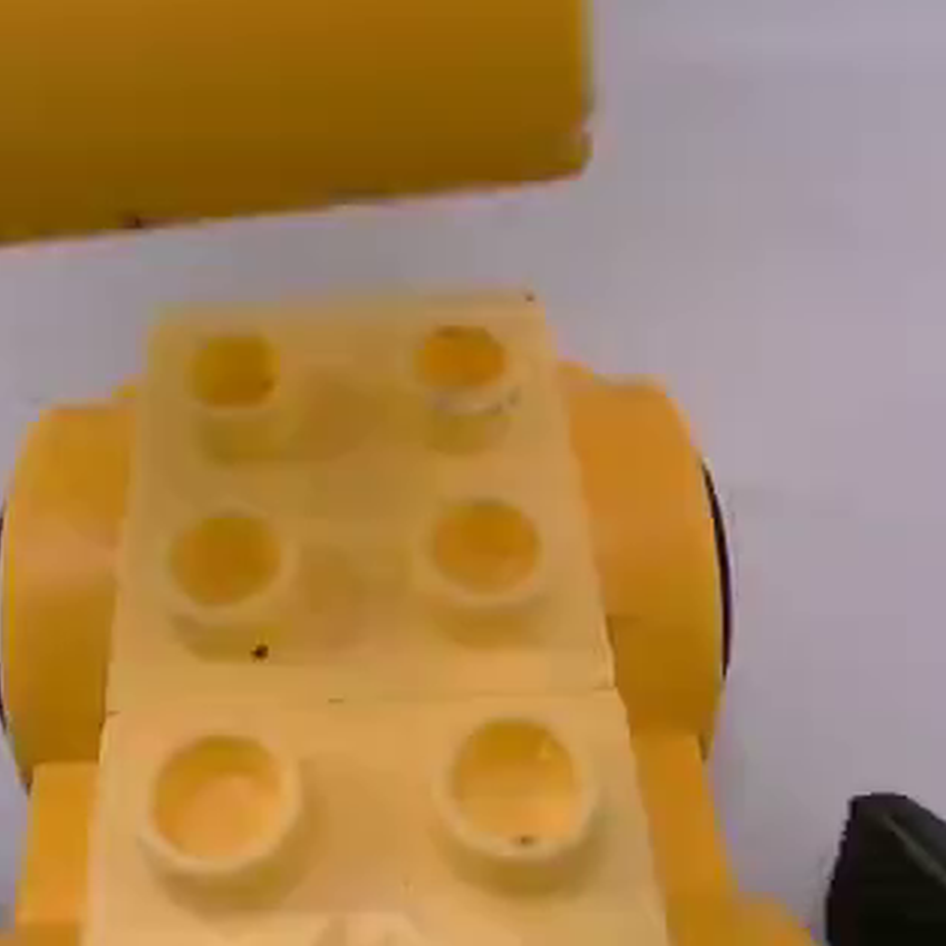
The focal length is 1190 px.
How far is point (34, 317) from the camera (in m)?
0.157
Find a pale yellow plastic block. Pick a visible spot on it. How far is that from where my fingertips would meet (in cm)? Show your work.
Where the fingertips would meet: pixel (388, 868), depth ~ 9.5 cm
Pale yellow plastic block: pixel (381, 917), depth ~ 6.4 cm
Ahead = object depth - fingertip depth = 6.4 - 9.5 = -3.1 cm
Right of the fingertips ~ -0.1 cm
Down from the fingertips ~ -0.9 cm
Straight-line distance = sqrt(ahead**2 + right**2 + down**2) = sqrt((-3.1)**2 + (-0.1)**2 + (-0.9)**2) = 3.2 cm
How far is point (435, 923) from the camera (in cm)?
6.4
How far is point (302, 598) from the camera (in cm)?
7.9
